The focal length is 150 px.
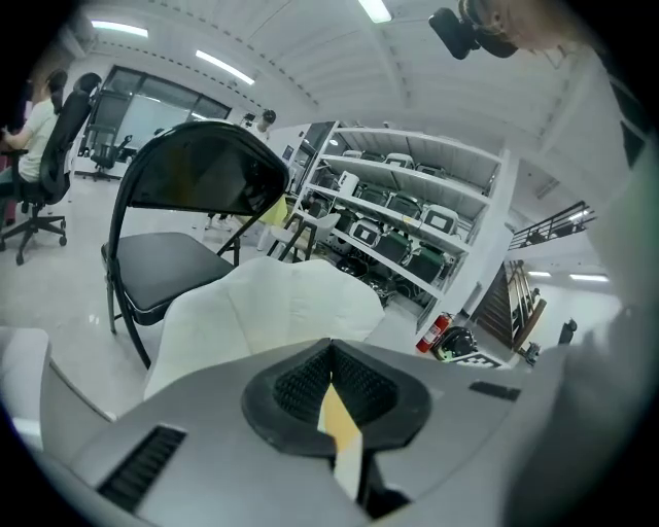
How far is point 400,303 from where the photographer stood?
180.4 centimetres

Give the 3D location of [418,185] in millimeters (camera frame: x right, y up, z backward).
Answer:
(901, 791, -1351)

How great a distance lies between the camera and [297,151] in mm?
4577

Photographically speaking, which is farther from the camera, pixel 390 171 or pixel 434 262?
pixel 390 171

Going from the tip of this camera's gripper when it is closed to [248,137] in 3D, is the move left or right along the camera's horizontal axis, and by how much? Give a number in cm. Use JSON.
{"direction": "left", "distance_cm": 14.9}

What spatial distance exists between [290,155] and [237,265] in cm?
539.8

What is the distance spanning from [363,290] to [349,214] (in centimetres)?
127.8

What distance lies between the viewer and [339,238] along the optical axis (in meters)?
2.489

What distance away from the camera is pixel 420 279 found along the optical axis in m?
1.187

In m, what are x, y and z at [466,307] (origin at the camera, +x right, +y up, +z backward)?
(3.048, -0.954, -2.727)

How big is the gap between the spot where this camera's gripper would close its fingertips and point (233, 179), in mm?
358

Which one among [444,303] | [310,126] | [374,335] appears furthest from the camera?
[310,126]

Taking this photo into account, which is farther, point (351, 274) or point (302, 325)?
point (351, 274)

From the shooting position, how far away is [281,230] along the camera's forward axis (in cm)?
142.5

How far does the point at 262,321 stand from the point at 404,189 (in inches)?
76.50

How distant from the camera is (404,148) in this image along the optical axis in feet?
4.786

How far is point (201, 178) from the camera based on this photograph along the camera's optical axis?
0.215 metres

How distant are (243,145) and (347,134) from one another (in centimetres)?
212.2

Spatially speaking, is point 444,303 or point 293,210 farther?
point 293,210

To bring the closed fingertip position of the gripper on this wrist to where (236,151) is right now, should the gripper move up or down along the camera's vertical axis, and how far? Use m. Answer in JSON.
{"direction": "up", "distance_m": 0.257}

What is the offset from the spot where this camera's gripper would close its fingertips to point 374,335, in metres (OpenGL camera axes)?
(0.186, -0.251, -0.511)

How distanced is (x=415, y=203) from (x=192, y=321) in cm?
161.3

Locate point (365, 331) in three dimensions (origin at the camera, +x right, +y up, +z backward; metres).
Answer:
(0.150, -0.282, -0.609)

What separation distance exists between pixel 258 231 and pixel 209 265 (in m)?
1.883

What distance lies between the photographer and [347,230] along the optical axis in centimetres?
174.8

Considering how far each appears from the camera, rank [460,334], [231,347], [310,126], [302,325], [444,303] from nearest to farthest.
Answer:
[231,347]
[302,325]
[444,303]
[460,334]
[310,126]

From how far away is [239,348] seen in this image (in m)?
0.351
